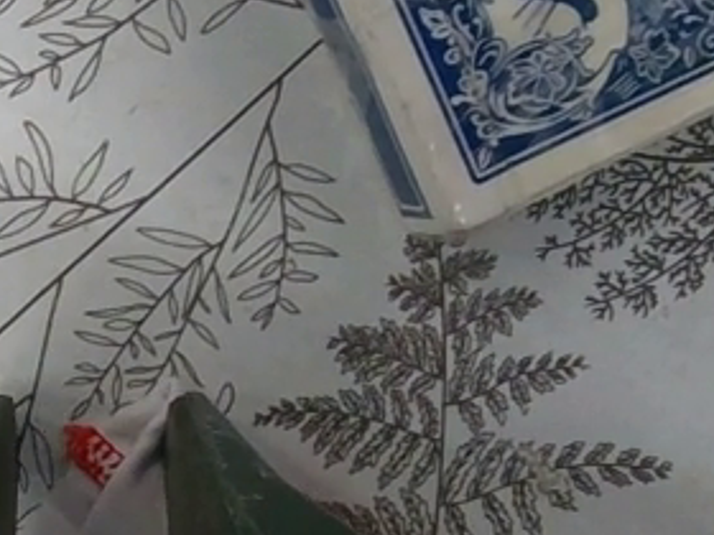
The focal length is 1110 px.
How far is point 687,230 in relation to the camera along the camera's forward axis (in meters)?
0.173

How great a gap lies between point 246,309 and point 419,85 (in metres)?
0.039

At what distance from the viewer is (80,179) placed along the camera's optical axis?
0.145 metres

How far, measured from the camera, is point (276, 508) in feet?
0.333

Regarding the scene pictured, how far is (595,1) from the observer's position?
0.145 metres

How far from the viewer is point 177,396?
15.2cm

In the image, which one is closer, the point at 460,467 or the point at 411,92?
the point at 411,92

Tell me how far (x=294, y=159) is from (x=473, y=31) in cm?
2.9

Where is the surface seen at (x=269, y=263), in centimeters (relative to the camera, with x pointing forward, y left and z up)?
(15.4, 1.3, 0.0)

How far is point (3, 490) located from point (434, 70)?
0.234ft

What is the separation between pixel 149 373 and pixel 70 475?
18mm

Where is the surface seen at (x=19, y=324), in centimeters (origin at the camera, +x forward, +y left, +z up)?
(14.5, 4.6, -0.8)

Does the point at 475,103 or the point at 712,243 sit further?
the point at 712,243

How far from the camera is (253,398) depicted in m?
0.155

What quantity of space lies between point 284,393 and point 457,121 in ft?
0.147

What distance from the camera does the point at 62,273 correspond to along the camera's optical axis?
0.478 ft

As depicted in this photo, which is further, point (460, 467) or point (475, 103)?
point (460, 467)

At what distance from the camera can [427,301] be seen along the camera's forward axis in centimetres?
16.2

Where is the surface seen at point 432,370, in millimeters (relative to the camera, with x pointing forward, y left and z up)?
(163, -10, -15)

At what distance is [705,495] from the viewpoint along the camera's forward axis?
178mm
